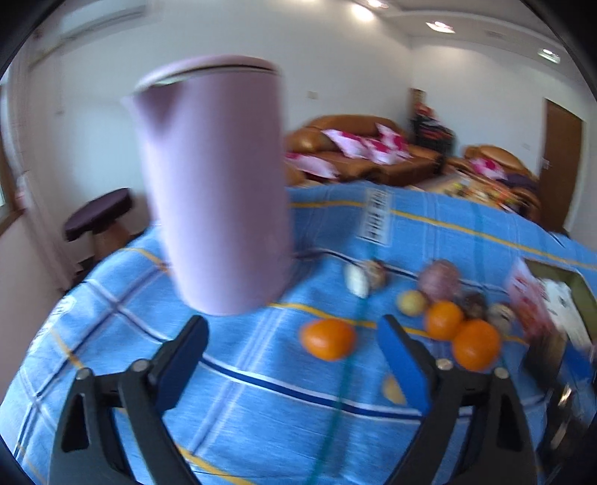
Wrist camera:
The pink kettle at pixel (x=213, y=187) closer than 9 inches to the lens?
Answer: Yes
The point at (x=298, y=123) is less than 40 inches from camera, true?
Answer: No
Does the camera see the point at (x=139, y=195) from a shorter distance than the point at (x=252, y=169)?
Answer: No
quick q: the blue cloth at pixel (x=261, y=403) farther from cam than the point at (x=385, y=110)?
Answer: No
Ranking the point at (x=469, y=349) and the point at (x=404, y=174) by distance from the camera, which comes out farther? Answer in a sentence.
Answer: The point at (x=404, y=174) is the more distant one.
Now find how far the point at (x=404, y=174) is from the pink kettle at pixel (x=213, y=187). Tell me briefly.
Answer: Close to 93.7 inches.
Give an estimate of the distance between the point at (x=298, y=123) and the blue cloth at pixel (x=261, y=403). Tell me briefly.
Answer: Looks like 100.6 inches.
How far away does the point at (x=400, y=210) sit from the point where this was shot? Tell me briefly.
Answer: Estimated at 10.6 inches.
